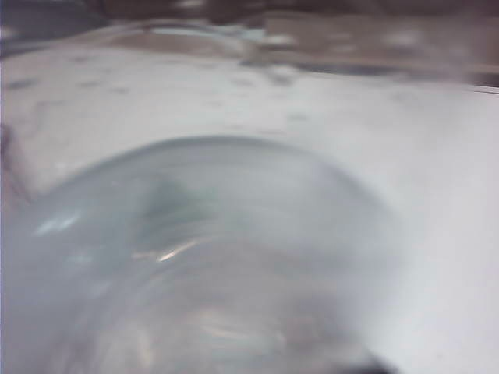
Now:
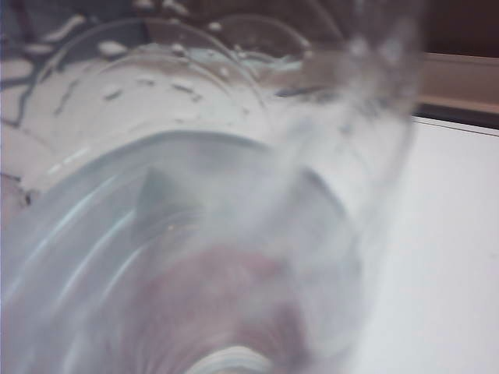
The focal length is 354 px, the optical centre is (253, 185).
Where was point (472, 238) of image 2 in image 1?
[412, 172]
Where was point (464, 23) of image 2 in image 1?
out of view
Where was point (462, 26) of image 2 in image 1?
out of view
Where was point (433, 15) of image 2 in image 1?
out of view
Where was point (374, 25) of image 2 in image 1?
out of view
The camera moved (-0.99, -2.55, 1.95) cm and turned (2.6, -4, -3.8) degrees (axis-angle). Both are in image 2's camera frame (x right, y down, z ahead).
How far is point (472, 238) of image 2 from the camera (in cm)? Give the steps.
Match in image 1: (412, 172)
Lens distortion: small
Corrected for the turn = (412, 172) rotated by (-2.6, 4, 3.8) degrees = (443, 200)
Parallax in y = 200 − 238 = -38 px
Pixels from centre = 200 − 185 = 15 px
Depth = (focal length × move down − pixels from centre × move ahead) ÷ parallax = (354 × (-2.55) − 15 × 1.95) ÷ (-38) = (-902.7 − 29.25) ÷ (-38) = -931.95 ÷ (-38) = 24.5 cm
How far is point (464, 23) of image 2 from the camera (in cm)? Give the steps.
Match in image 1: out of view, so can't triangulate
Depth by eye ≈ 47.6 cm
